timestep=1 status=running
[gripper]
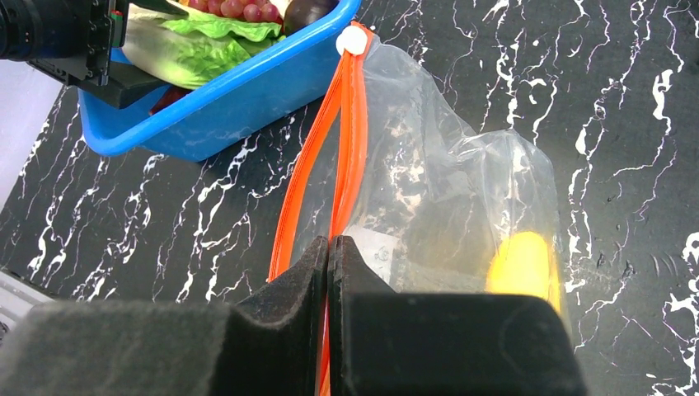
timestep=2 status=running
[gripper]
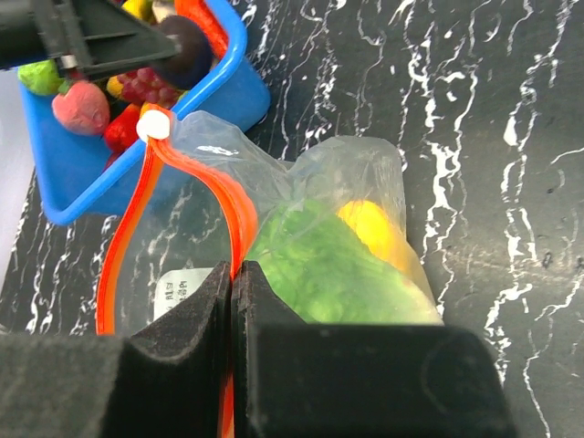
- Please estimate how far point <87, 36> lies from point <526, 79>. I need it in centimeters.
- about 37 cm
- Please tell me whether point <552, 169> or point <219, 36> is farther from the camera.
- point <219, 36>
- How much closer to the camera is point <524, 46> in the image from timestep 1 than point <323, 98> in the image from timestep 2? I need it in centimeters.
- 7 cm
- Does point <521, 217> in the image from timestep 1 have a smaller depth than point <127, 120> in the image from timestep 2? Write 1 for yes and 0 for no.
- 1
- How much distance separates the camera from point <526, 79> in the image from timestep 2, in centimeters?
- about 37 cm
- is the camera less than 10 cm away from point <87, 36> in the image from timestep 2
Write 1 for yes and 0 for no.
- 0
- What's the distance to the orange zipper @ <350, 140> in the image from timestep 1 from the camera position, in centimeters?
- about 17 cm
